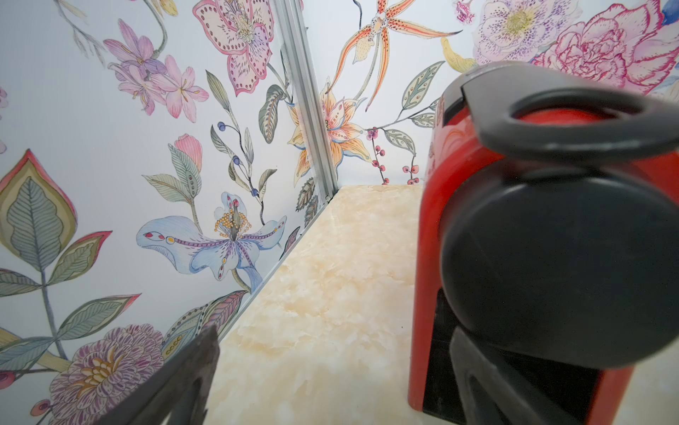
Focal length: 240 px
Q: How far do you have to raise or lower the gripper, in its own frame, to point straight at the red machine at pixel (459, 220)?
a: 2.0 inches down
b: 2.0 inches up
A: b
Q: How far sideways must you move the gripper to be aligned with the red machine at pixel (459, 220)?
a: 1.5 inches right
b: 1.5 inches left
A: a
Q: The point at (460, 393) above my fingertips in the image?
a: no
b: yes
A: a
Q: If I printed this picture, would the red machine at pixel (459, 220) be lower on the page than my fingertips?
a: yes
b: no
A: b
